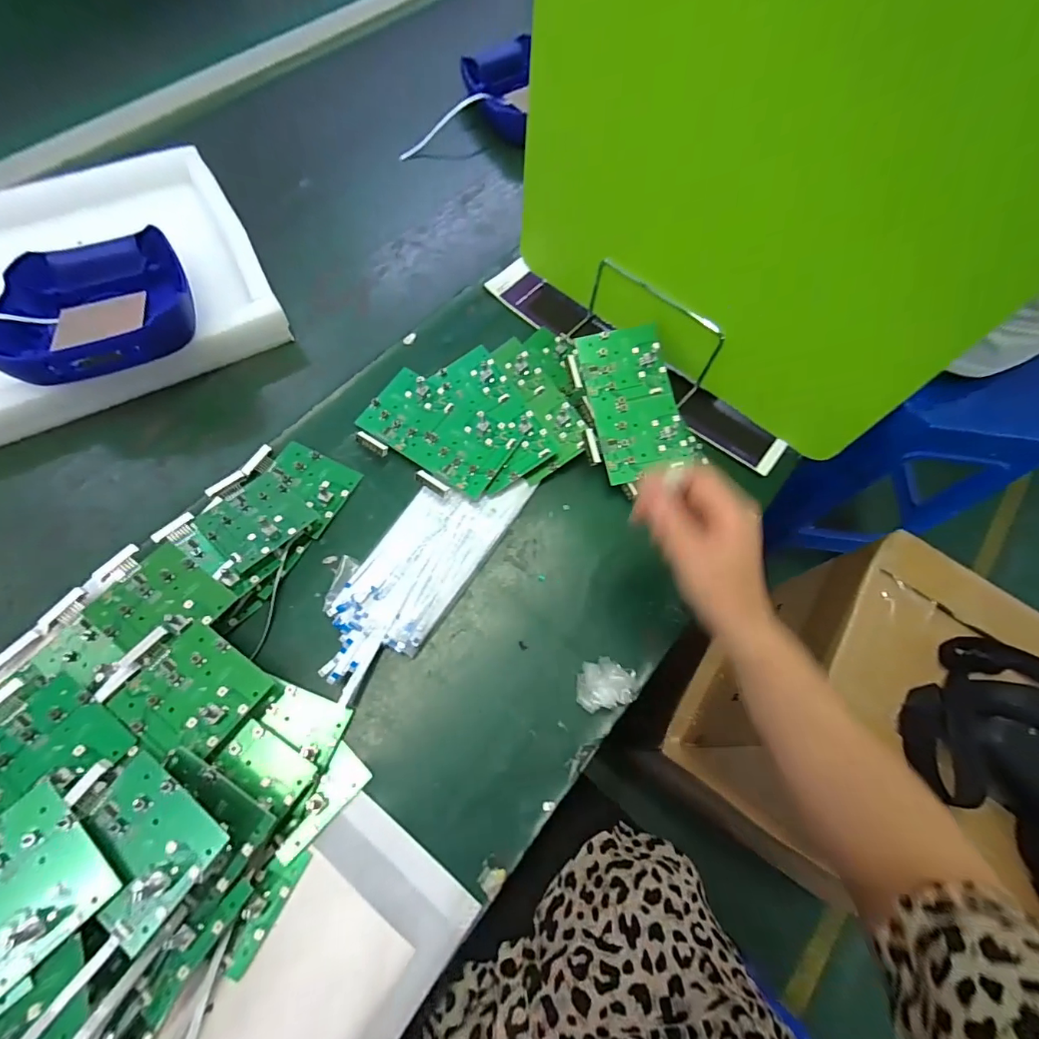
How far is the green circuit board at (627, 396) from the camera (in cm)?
46.0
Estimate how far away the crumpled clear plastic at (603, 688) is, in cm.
38.3
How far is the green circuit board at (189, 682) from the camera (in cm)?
33.9
